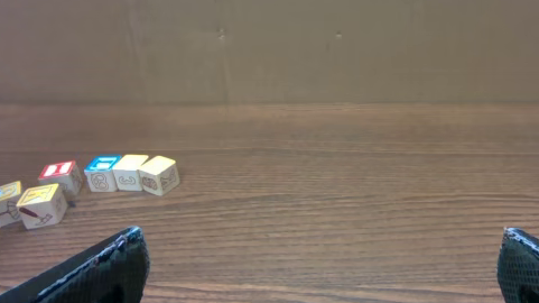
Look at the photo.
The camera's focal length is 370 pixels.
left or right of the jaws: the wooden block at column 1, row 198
Left.
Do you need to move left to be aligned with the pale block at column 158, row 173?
Yes.
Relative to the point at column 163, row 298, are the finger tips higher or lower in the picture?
Higher.
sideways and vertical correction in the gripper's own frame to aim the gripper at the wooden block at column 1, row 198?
Left by 0.319 metres, down by 0.154 metres.
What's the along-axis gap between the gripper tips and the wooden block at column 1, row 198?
About 0.217 metres.
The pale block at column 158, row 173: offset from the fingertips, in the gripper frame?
Left by 0.179 metres, down by 0.152 metres, forward by 0.260 metres.
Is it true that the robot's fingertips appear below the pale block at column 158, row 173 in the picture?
Yes.
